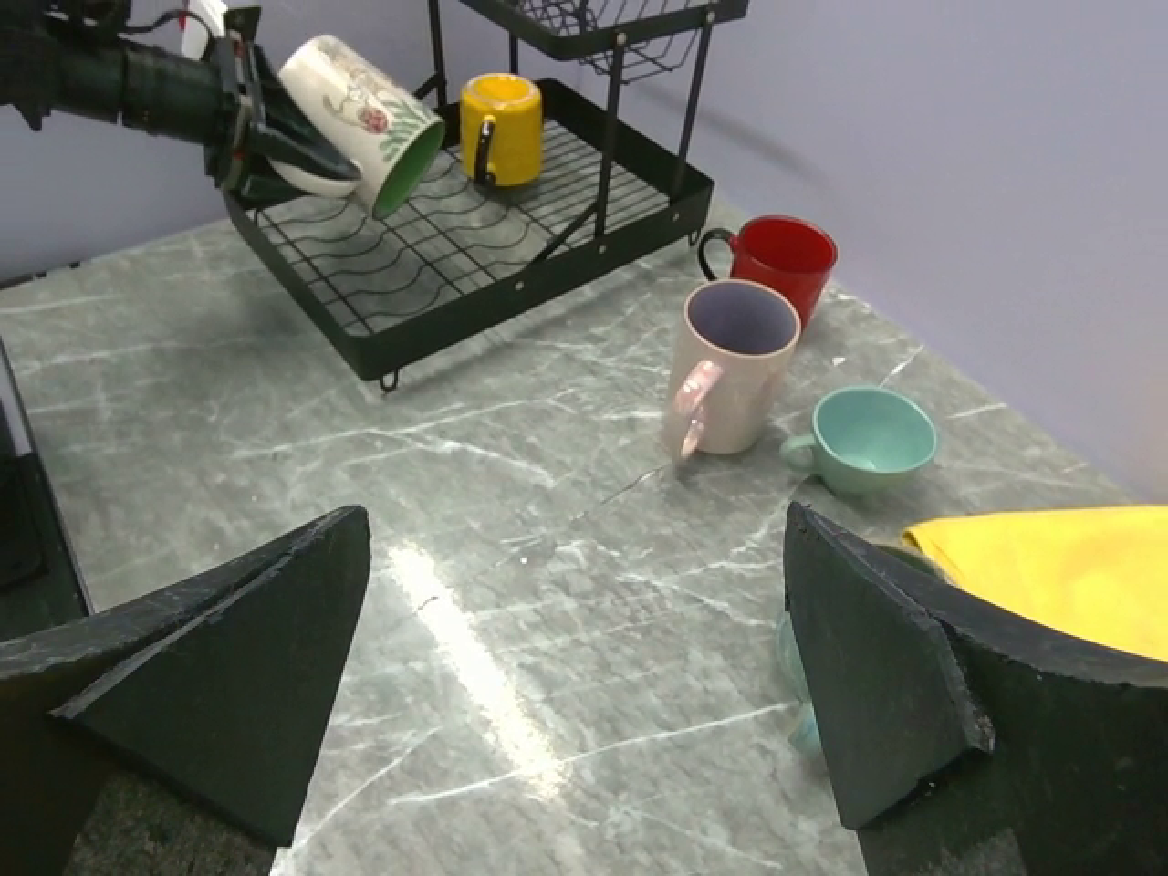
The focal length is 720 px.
* **distance camera to the yellow mug:** 73.5 cm
* **the yellow mug measured width:** 8.4 cm
* **the small teal cup at (x=869, y=438) physical width:** 8.3 cm
* **max dimension of the pinkish-beige cup at (x=740, y=327):** 13.8 cm
* **the pinkish-beige cup at (x=740, y=327) width estimate:** 8.1 cm
